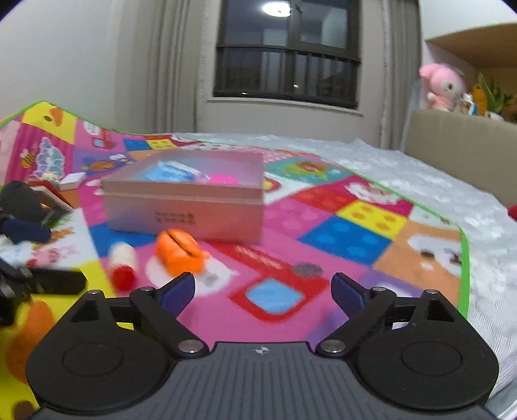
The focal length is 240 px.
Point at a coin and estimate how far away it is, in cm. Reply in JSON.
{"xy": [305, 268], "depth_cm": 22.3}
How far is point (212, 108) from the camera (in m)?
2.020
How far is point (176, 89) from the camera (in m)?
1.833
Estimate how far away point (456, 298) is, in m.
0.172
